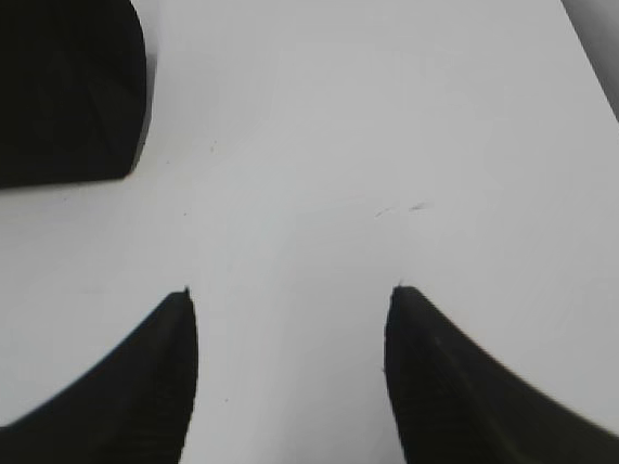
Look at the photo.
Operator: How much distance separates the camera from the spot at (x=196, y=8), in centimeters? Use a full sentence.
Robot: The camera sees the spot at (x=196, y=8) at a depth of 50 cm.
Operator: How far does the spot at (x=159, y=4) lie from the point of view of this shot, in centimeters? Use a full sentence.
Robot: Along the camera's viewing axis, the spot at (x=159, y=4) is 51 cm out.
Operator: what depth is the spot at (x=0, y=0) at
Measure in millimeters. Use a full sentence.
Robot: Measured from the camera, the spot at (x=0, y=0) is 296 mm away.
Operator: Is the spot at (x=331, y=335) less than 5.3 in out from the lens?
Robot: no
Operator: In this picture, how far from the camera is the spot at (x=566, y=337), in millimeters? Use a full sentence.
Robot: From the lens, the spot at (x=566, y=337) is about 323 mm away.
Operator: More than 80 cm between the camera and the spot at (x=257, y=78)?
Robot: no
